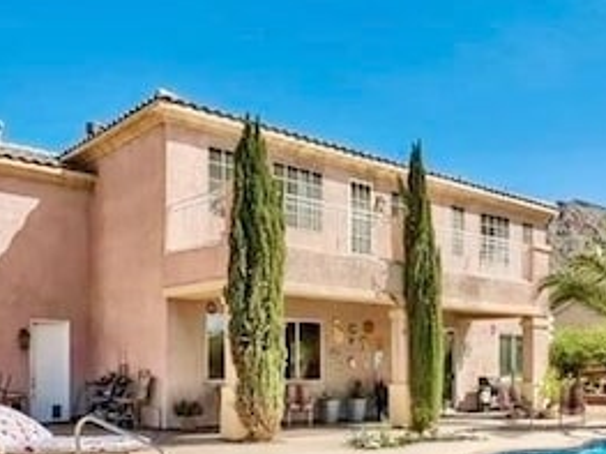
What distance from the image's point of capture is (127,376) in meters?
17.8

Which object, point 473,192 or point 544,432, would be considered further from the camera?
point 473,192

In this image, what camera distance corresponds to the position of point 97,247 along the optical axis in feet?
64.8

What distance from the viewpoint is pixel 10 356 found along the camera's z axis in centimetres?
1834

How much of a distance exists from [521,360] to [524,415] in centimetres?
431

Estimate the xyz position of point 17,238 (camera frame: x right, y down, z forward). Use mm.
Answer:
(-6797, 339, 18917)

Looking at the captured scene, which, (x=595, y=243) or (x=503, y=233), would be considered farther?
(x=503, y=233)

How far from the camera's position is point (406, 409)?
56.4 feet

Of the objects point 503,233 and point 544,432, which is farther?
point 503,233

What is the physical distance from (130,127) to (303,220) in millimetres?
4588

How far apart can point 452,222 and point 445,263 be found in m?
1.47

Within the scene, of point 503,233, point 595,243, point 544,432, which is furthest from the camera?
point 503,233

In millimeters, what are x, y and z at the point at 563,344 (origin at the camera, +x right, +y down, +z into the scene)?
(11366, 5111, 32029)

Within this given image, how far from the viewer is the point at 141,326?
1763 cm

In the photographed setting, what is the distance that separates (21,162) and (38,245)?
2.01 meters

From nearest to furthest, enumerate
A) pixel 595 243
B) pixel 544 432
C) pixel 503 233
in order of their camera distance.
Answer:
pixel 544 432 < pixel 595 243 < pixel 503 233

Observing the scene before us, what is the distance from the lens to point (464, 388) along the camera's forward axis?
2345 cm

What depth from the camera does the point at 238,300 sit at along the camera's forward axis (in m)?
15.1

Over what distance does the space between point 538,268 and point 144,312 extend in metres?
11.3

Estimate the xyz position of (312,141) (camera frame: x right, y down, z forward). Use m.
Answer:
(0.27, -2.06, 19.19)

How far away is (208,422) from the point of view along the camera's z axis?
17350mm

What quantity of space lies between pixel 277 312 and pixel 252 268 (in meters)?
1.06

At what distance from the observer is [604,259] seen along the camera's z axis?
19003 millimetres
